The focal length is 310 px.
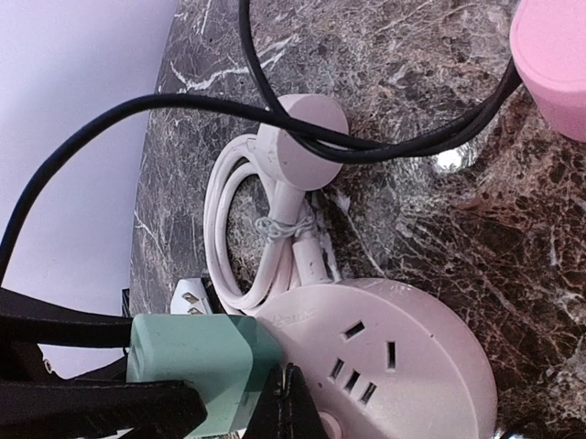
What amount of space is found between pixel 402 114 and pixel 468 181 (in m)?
0.035

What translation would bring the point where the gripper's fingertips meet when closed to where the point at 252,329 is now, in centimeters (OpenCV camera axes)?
(-1.1, -1.6, 0.5)

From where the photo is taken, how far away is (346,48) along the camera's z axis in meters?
0.122

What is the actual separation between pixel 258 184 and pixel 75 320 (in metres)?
0.118

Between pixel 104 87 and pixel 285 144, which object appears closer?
pixel 285 144

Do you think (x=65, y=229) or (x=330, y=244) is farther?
(x=65, y=229)

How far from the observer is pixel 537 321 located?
6.7cm

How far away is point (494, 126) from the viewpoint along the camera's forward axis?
0.078 meters

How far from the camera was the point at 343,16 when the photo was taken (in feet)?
0.400

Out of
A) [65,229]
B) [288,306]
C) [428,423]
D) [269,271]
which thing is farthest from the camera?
[65,229]

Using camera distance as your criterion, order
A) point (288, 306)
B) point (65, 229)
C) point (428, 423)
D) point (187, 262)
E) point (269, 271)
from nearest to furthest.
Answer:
point (428, 423) < point (288, 306) < point (269, 271) < point (187, 262) < point (65, 229)

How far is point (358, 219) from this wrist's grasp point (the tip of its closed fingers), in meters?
0.065

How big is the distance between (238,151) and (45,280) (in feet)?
1.561

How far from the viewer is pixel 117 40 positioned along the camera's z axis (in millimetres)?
341

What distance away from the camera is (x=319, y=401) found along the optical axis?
0.288ft

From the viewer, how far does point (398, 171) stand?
106 mm

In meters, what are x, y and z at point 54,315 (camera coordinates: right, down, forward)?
(-0.075, 0.031, 0.080)

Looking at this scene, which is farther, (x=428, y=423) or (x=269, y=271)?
(x=269, y=271)

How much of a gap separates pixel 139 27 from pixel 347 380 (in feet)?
1.534

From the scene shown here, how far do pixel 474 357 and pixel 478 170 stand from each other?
5.5 cm

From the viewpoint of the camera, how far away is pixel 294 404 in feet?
0.229

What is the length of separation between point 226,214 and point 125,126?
0.314 meters

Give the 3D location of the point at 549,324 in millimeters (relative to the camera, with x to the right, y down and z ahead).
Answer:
(76, 30, 64)

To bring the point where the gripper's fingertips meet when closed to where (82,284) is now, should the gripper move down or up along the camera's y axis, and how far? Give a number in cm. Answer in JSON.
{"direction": "down", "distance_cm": 6.2}

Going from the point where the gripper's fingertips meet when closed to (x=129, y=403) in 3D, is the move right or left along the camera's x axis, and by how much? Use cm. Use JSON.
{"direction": "left", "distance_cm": 3.8}

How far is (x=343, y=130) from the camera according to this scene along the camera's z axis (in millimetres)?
116

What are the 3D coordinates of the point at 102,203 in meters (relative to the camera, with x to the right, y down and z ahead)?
(-0.283, -0.026, 0.430)
